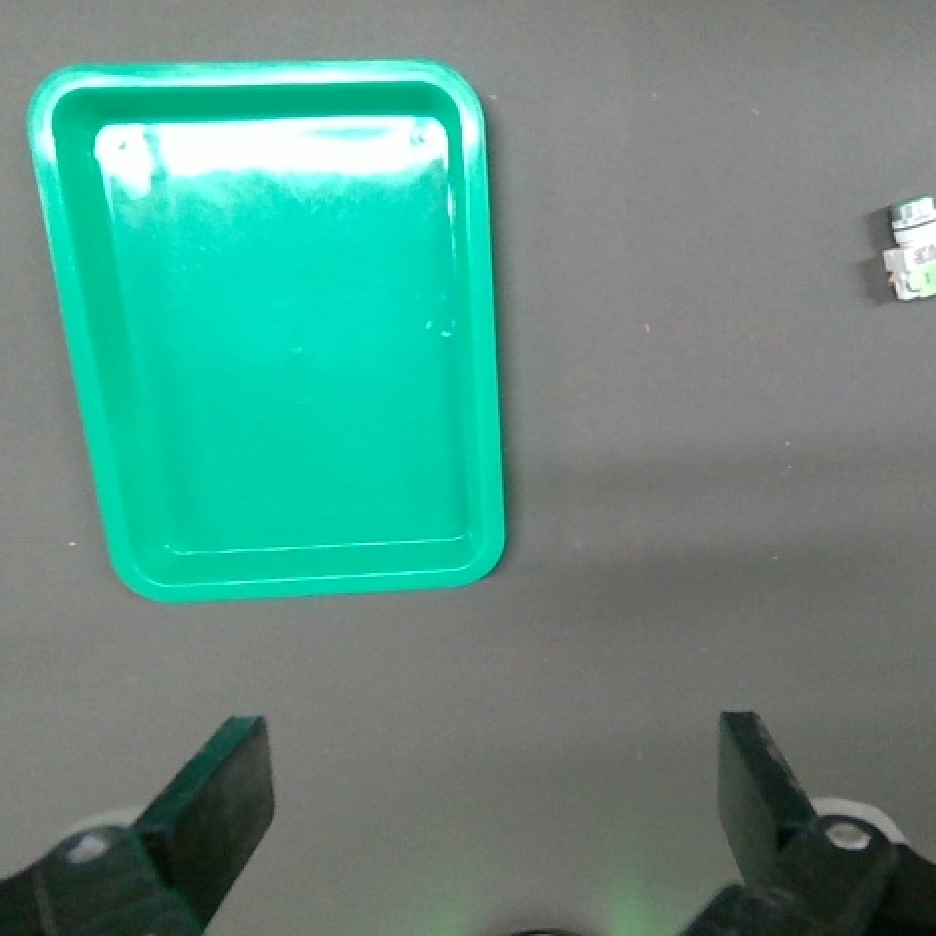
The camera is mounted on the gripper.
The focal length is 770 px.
Input: Find the green tray and give the pixel. If something is missing from the image, reply 'absent'.
Output: [282, 326]
